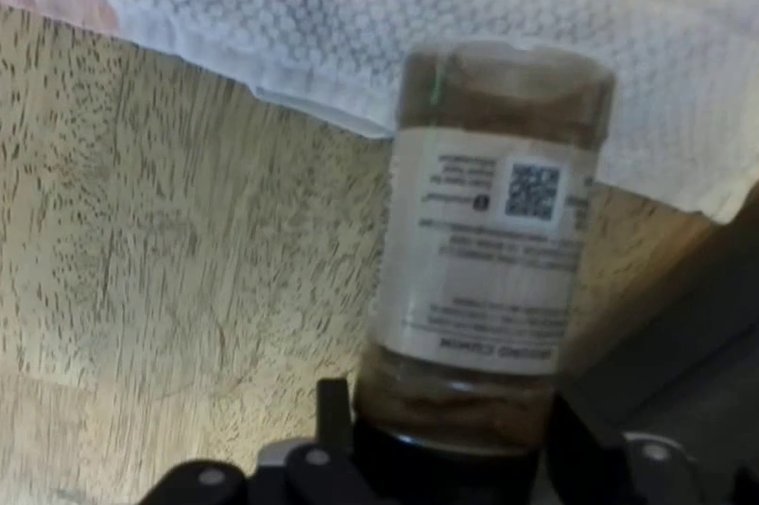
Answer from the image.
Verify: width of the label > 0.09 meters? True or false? False.
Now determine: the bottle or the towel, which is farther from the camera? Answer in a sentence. When the bottle and the towel are compared by camera distance, the farther is the towel.
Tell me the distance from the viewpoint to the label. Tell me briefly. The label appears at a camera distance of 0.129 meters.
